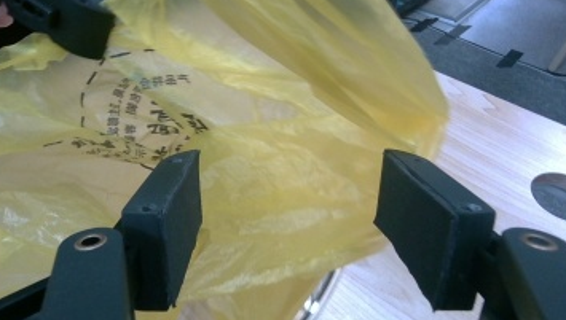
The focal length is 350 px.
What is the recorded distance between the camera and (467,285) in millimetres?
76

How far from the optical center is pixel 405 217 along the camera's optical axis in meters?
0.09

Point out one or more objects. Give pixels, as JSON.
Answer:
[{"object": "bag", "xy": [284, 83]}]

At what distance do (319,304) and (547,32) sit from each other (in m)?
1.74

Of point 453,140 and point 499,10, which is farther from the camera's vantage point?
point 499,10

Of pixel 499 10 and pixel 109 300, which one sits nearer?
pixel 109 300

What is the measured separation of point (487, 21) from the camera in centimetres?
155.6

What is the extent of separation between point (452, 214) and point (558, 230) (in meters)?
0.29

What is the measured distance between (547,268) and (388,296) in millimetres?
220

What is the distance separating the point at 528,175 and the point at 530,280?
0.32 metres

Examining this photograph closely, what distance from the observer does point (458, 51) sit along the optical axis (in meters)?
1.43

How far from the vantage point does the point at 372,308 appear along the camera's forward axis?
0.26 m

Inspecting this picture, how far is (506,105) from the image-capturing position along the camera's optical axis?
0.38 m

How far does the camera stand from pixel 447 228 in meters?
0.07

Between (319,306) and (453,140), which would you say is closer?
(319,306)

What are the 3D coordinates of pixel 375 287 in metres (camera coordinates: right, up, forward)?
(0.069, -0.096, 0.267)

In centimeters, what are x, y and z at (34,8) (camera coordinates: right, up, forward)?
(-10.0, 6.1, 13.1)

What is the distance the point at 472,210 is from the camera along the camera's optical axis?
7.1cm
